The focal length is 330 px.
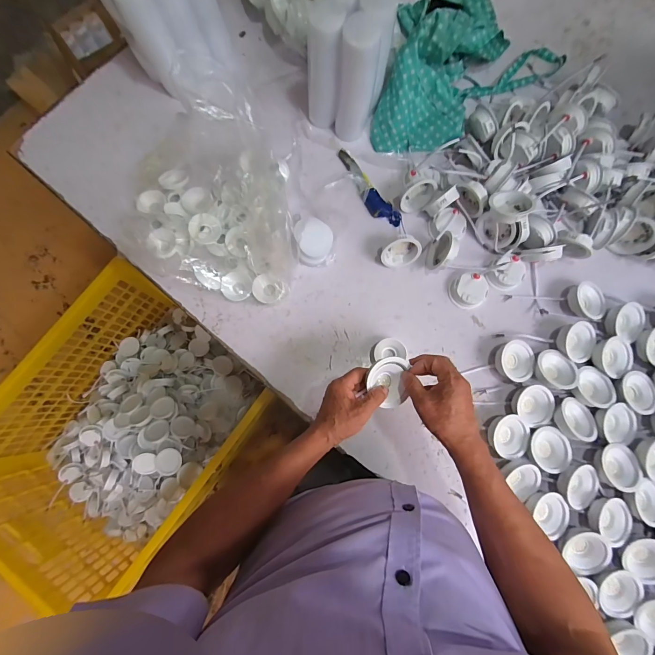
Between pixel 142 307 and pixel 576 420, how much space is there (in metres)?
1.372

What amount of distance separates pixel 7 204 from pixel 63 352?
1065mm

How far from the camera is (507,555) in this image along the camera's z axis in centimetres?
35.0

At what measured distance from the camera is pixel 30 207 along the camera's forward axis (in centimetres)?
155.3

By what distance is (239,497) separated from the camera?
1.218 ft

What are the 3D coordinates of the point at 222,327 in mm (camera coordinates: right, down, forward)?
(-198, 0, 621)

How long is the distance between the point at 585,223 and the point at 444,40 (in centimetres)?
43.5

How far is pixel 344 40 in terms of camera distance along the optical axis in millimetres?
532

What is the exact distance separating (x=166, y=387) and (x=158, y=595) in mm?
963

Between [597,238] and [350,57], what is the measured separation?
546 millimetres

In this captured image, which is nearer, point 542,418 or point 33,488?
point 542,418

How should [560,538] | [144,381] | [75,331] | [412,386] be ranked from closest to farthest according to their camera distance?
[412,386] → [560,538] → [75,331] → [144,381]

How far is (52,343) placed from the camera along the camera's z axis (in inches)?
39.64

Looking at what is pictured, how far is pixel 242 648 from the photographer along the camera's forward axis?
0.195m

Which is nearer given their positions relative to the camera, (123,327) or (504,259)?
(504,259)

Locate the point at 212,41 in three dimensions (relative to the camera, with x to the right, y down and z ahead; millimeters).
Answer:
(-236, -583, 681)

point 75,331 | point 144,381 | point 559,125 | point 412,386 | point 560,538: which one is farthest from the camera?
point 144,381

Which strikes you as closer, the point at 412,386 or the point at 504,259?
the point at 412,386

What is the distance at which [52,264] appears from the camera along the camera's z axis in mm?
1522

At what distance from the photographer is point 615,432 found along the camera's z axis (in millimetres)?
590

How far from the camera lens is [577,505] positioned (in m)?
0.557

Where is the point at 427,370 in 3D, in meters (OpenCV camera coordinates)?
(0.135, 0.059, 0.451)

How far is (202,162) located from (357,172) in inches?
11.86
